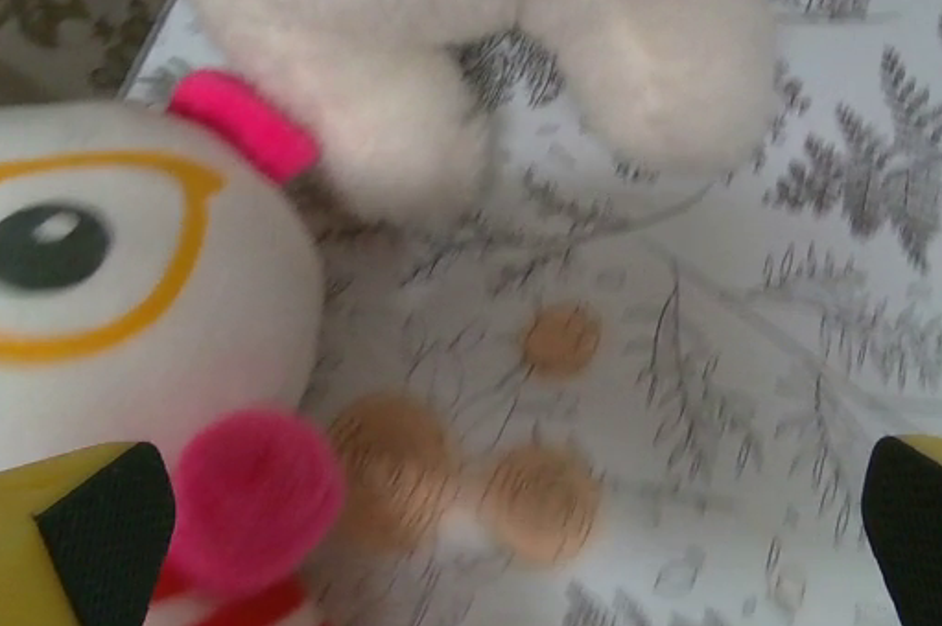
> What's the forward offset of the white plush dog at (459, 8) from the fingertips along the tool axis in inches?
3.5
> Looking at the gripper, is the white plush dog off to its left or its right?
left
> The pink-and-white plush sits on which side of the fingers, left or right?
left
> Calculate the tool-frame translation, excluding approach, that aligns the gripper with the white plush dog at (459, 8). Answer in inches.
left by 0.4 and up by 1.7
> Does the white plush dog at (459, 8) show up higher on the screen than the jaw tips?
yes
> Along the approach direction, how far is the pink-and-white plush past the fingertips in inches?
1.6
